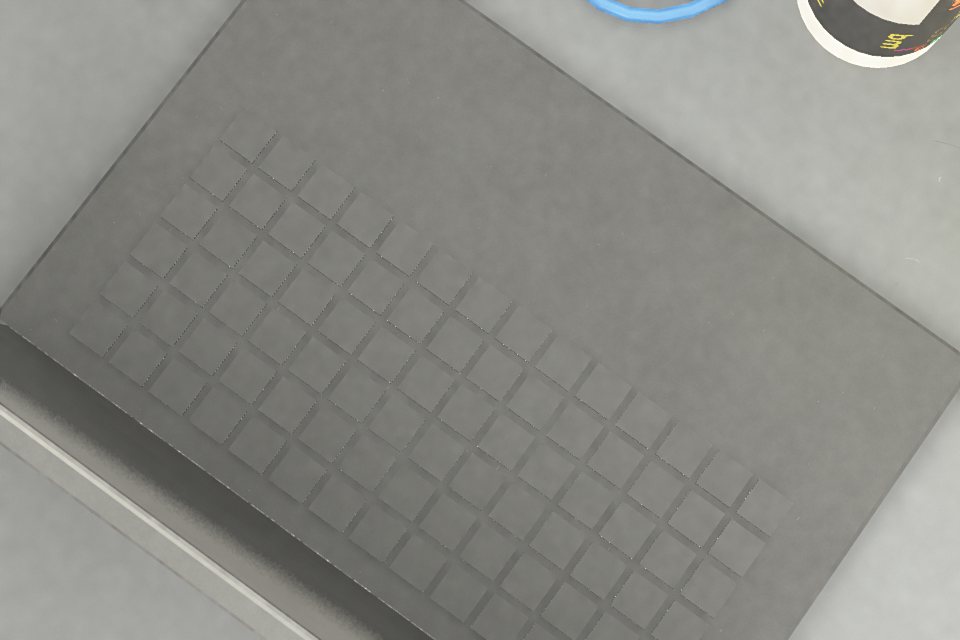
1. distance from camera to the laptop at x=453, y=351?
74.5 centimeters.
2. what depth is the spot at x=669, y=394 at
74.6 centimeters.
3. Compute the depth of the spot at x=675, y=300 in camera coordinates.
75.2 centimeters.
4. Tell me the distance between the laptop at x=453, y=351 and the spot at x=669, y=394.
8.5 centimeters.
5. distance camera the spot at x=506, y=514
73.5 centimeters.
6. How far is the spot at x=506, y=514 located from the spot at x=185, y=157?
18.7 centimeters.
7. what depth is the spot at x=185, y=157 at
75.4 centimeters.
